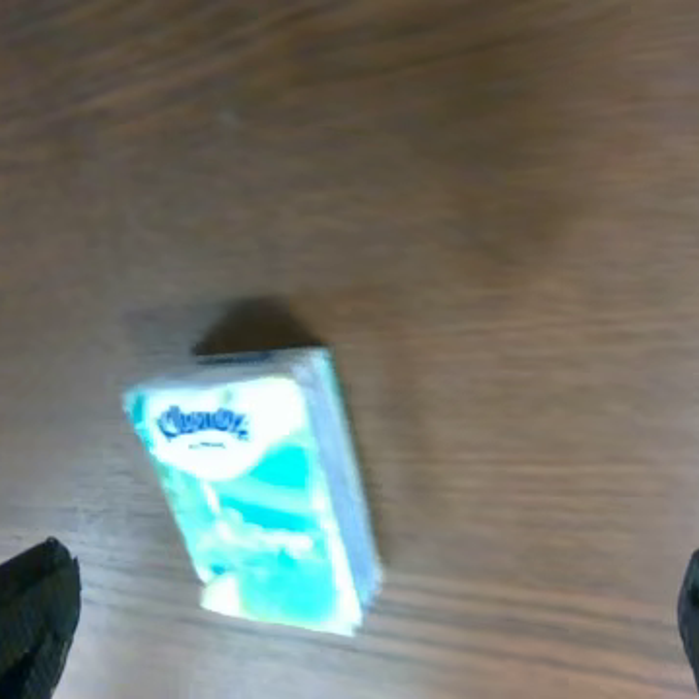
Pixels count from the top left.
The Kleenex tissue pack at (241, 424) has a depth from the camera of 6 in.
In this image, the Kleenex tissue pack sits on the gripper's left.
